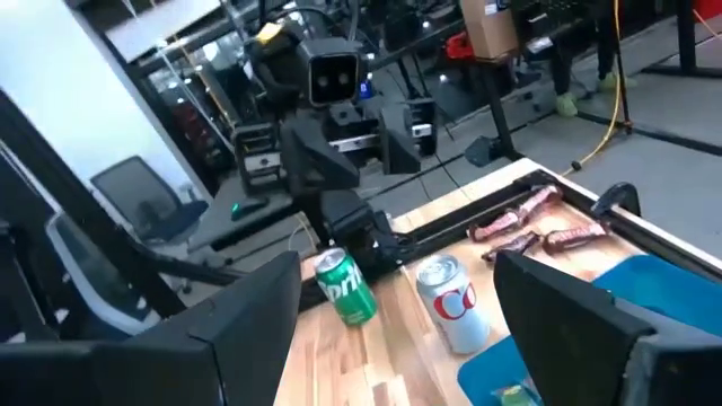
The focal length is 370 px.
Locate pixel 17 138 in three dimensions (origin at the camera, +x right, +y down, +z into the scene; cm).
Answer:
(-49.9, -9.2, 51.6)

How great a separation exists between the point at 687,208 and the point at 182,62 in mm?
3723

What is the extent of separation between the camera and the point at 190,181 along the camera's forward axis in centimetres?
341.4

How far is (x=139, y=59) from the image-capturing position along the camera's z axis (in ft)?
10.586

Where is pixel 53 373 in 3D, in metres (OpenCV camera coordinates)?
(-0.031, 0.017, 0.035)

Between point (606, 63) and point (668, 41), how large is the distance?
1.062 metres

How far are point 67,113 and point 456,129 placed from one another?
336.4 cm

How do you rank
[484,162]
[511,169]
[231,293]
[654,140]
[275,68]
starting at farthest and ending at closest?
[484,162] → [654,140] → [511,169] → [275,68] → [231,293]

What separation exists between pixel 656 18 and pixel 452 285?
416.8cm

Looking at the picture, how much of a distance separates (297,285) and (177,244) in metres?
3.301

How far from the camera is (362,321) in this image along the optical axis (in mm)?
589

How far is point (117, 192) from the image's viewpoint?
298.4 centimetres

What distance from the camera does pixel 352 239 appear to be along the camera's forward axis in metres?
0.646

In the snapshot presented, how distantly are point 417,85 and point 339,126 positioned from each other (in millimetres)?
3477

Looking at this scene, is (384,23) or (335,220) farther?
(384,23)

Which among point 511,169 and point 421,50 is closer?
point 511,169

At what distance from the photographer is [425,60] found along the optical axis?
3.477 metres

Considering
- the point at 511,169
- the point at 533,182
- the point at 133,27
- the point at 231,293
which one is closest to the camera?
the point at 231,293

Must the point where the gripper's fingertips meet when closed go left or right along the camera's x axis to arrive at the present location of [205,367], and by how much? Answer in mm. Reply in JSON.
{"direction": "left", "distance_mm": 35}

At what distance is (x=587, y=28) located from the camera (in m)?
2.187

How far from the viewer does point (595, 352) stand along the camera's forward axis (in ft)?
0.217

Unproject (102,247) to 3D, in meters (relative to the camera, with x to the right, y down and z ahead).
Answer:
(-0.430, 0.072, 0.586)

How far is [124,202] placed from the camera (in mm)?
2997

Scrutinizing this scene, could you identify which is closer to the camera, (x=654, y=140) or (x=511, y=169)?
(x=511, y=169)

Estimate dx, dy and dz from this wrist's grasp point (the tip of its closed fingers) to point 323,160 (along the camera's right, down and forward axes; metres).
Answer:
(-0.043, -0.049, 0.155)

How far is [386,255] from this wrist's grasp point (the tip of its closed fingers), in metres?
0.574

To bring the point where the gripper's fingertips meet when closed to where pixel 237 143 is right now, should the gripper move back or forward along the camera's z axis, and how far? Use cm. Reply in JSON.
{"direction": "forward", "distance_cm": 17.6}
